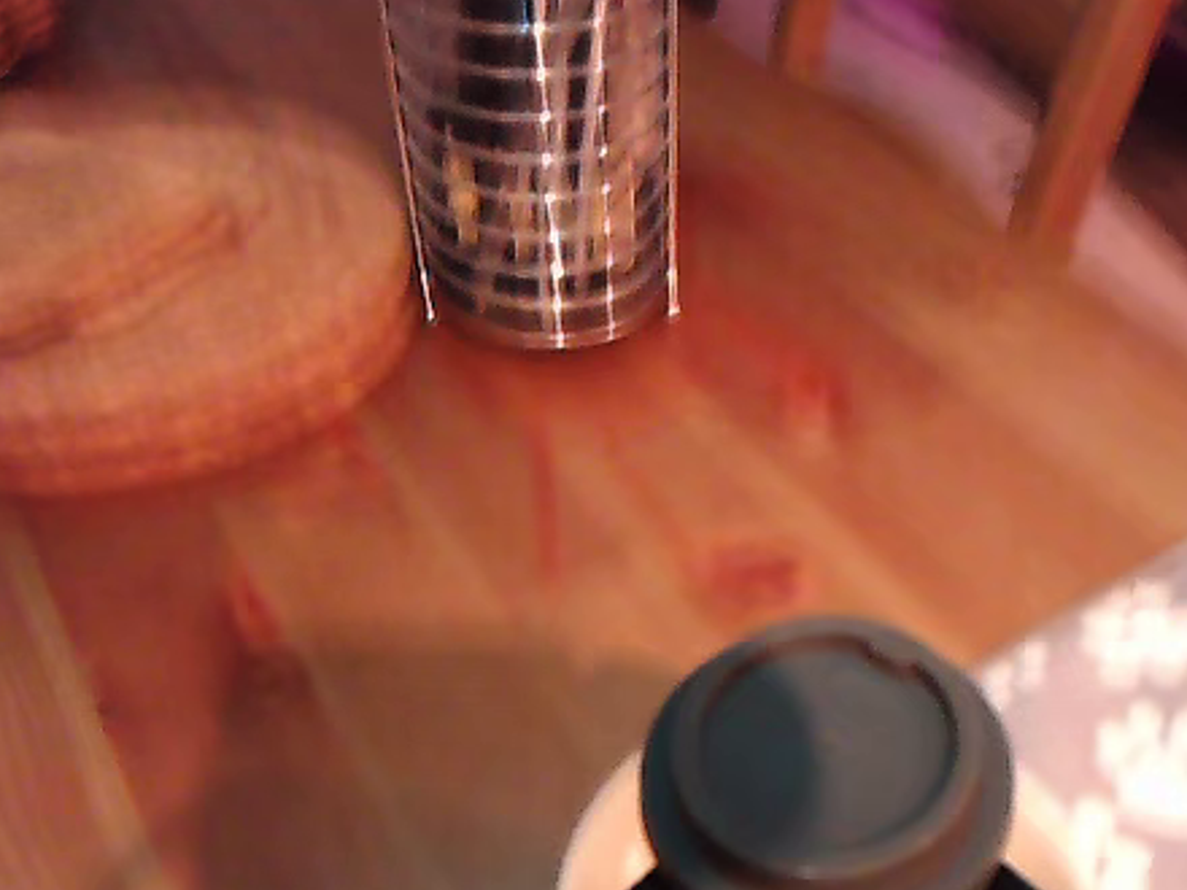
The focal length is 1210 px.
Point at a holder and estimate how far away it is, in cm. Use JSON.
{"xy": [530, 141], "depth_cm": 36.7}
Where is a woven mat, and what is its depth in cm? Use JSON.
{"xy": [149, 287], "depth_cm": 36.4}
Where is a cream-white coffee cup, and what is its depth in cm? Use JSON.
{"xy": [597, 867], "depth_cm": 19.0}
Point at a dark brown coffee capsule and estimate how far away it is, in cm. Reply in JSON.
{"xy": [826, 756], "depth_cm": 11.2}
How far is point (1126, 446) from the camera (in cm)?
39.5
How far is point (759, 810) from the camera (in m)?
0.11
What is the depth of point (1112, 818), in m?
0.29
